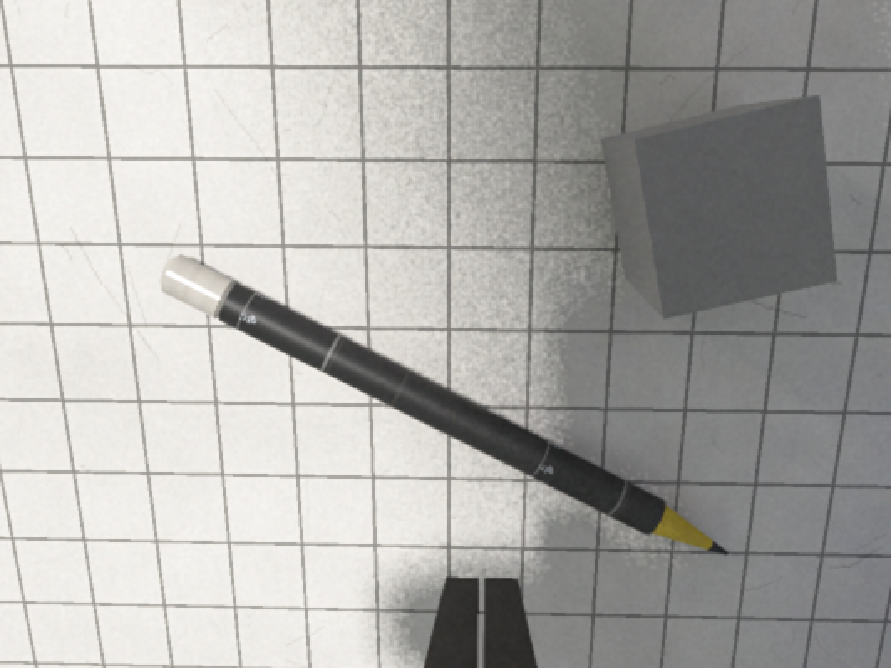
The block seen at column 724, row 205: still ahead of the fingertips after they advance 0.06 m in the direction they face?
no

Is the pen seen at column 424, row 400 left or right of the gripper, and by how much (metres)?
0.012 m left

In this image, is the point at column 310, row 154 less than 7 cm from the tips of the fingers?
no

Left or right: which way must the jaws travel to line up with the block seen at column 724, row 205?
right

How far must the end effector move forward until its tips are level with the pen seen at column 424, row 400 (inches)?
about 2.5 in

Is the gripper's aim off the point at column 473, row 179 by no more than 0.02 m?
no

